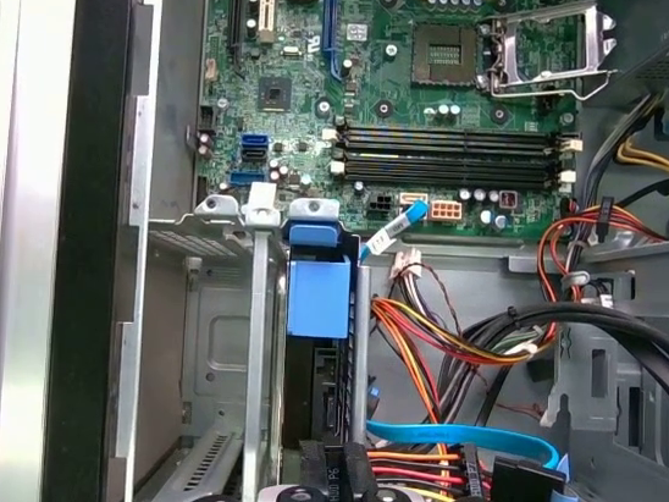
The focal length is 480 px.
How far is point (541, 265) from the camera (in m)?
0.298
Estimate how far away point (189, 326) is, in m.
0.328
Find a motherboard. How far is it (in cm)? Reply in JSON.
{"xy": [344, 93], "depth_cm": 32.0}
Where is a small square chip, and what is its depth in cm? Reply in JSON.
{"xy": [274, 93], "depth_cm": 31.9}
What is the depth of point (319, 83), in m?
0.320
